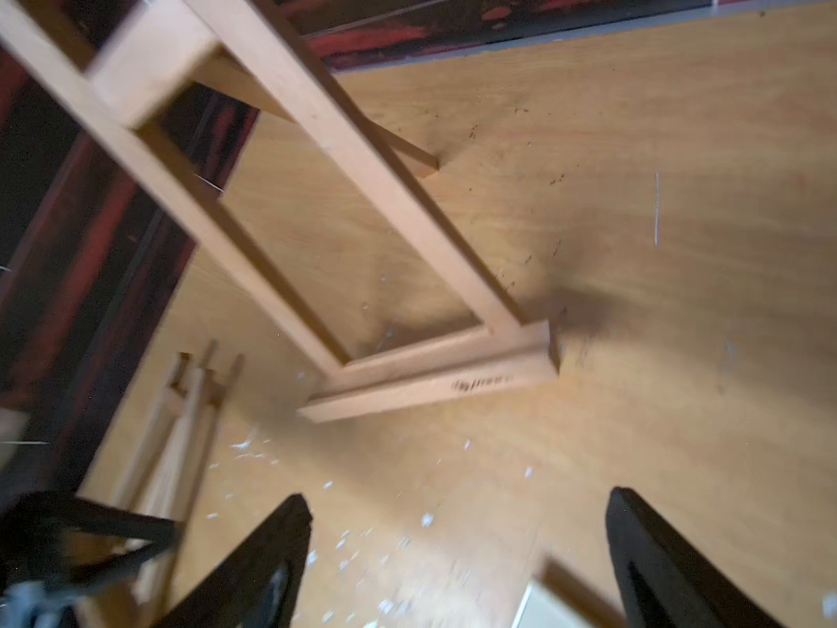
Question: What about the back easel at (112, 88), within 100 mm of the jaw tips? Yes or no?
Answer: No.

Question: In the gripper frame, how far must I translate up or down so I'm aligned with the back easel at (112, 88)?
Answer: 100 mm up.

